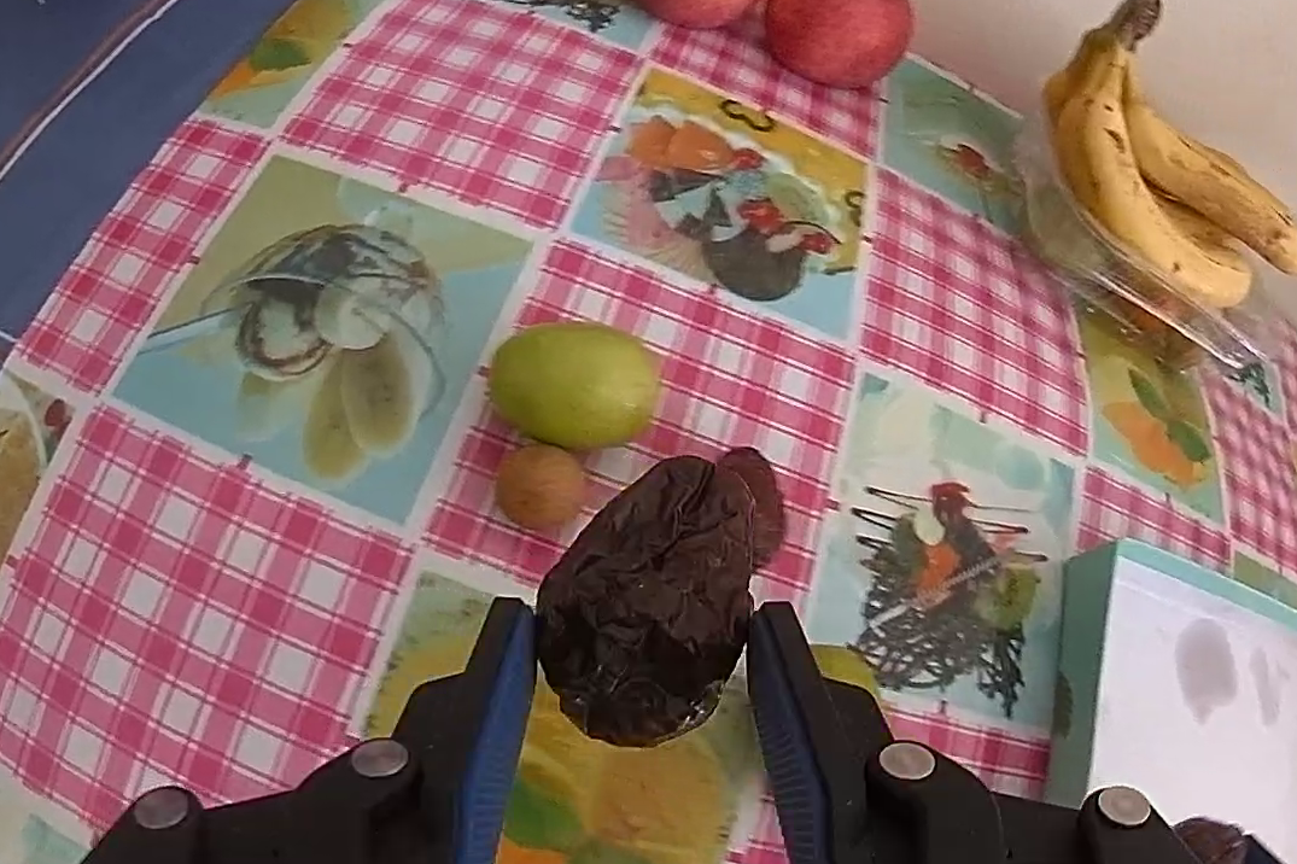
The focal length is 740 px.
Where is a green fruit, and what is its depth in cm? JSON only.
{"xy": [570, 383], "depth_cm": 21.2}
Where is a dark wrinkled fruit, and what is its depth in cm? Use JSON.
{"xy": [643, 611], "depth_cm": 11.6}
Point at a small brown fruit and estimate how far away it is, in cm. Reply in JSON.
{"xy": [543, 480], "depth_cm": 21.2}
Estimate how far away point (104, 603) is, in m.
0.180
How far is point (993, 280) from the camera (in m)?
0.326
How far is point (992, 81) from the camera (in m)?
0.403
